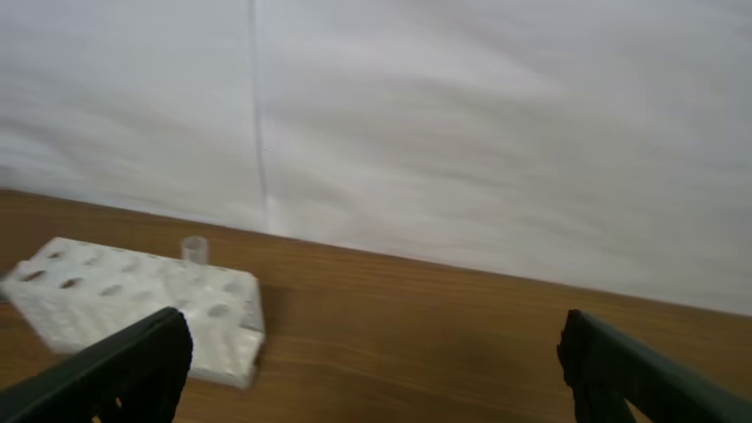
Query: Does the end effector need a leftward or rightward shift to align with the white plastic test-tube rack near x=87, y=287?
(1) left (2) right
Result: (1)
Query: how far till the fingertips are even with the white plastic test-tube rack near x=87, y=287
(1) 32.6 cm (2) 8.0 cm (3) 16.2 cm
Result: (3)
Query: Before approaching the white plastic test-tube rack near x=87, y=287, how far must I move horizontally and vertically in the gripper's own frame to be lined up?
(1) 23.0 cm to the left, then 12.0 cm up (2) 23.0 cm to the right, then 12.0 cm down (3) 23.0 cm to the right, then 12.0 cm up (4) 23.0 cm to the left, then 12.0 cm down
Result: (4)
